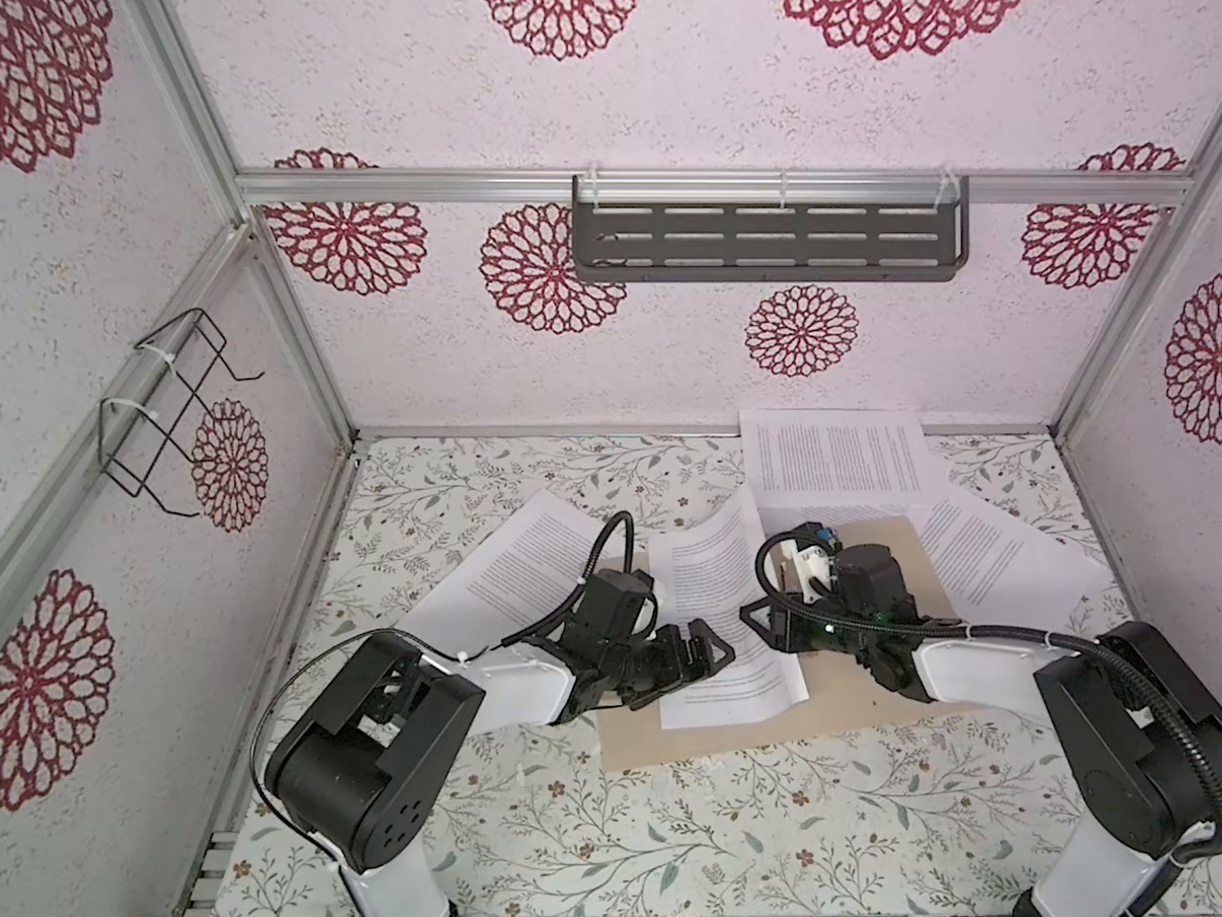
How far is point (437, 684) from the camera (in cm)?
50.5
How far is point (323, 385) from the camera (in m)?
1.177
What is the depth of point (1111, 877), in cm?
56.3
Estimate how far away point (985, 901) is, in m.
0.799
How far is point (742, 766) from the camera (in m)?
0.889
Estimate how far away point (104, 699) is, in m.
0.758
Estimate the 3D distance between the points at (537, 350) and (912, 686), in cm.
74.2
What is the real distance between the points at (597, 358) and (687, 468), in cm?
22.0
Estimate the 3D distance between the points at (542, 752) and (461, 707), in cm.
43.7
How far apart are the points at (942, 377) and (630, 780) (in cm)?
78.8
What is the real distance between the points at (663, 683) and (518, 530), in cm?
38.3
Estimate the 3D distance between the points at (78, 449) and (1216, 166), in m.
1.271
